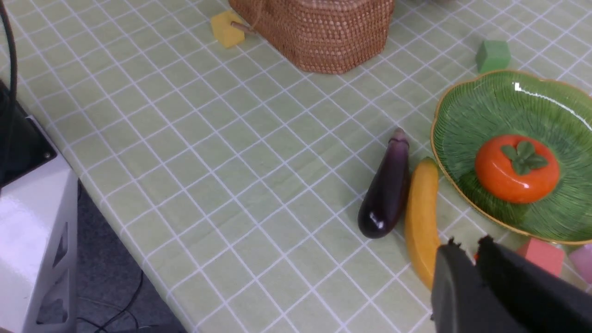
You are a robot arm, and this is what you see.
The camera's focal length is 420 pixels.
If a scanner bar swept this photo starting at its right side, which would it pass over sooner, the persimmon or the eggplant?
Answer:
The persimmon.
Which side of the persimmon is the inner side, facing the eggplant, in the image, right or left?
Answer:
Left.
